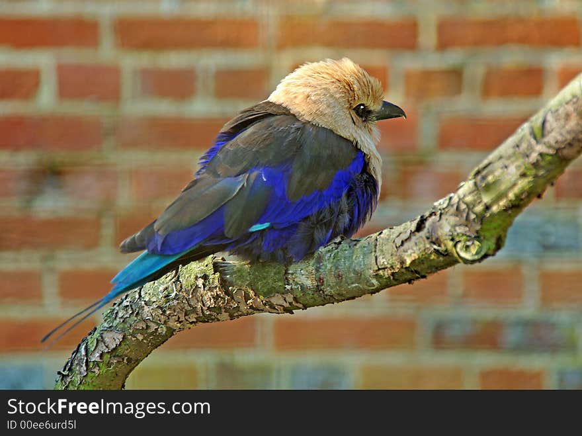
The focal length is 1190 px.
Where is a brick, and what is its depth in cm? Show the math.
Location: (184, 33)
Opposite edges: (116, 33), (257, 33)
Span in the image = 257 - 116 = 141 px
Real span ≈ 21.5 cm
Distance = focal length × real span / span in the image = 1190 × 21.5 / 141 = 181.5 cm
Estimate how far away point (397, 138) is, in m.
1.814
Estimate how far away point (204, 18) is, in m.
1.811
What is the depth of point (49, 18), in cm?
179.5
